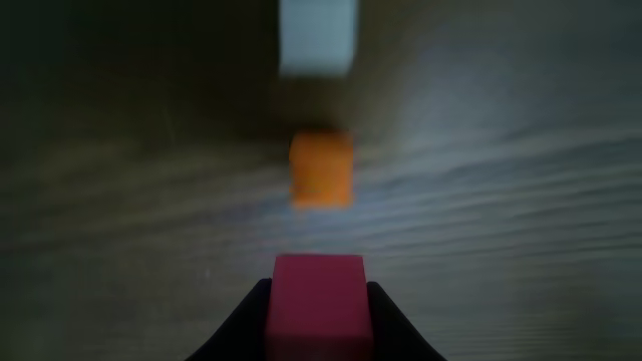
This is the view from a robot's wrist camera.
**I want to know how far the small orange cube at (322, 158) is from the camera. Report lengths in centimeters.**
13.2

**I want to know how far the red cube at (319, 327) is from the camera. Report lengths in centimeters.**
7.7

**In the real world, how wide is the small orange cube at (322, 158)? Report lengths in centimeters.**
2.5

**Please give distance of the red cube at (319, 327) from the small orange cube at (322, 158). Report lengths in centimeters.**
7.0

